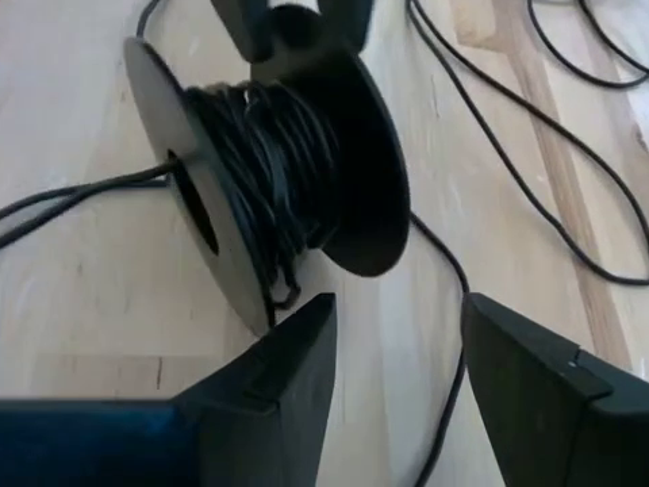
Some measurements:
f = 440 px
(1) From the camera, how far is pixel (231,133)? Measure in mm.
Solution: approx. 82 millimetres
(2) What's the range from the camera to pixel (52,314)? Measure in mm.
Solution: approx. 115 millimetres
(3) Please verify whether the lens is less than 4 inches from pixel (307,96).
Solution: yes
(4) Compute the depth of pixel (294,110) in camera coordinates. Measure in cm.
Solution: approx. 8.5 centimetres
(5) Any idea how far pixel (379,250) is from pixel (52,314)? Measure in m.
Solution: approx. 0.085 metres
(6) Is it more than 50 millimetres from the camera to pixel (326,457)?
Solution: yes
